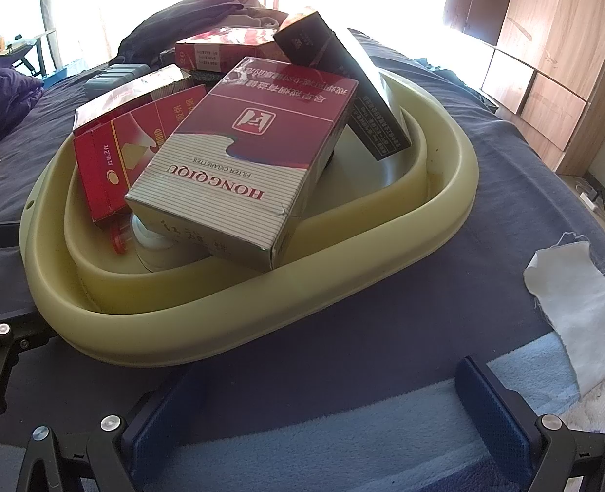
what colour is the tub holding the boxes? It's a pale yellow-green.
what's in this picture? A robot gripper's two jaws face a plastic basin of cigarette boxes, including a HONGQIQU one, sitting on dark fabric with a light blue strip in front.
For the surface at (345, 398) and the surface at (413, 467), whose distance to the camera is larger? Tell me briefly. Probably the surface at (345, 398).
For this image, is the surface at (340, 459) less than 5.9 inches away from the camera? Yes
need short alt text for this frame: Cigarette boxes piled in an oval basin
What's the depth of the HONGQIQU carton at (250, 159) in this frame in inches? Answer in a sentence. That's 3.5 inches.
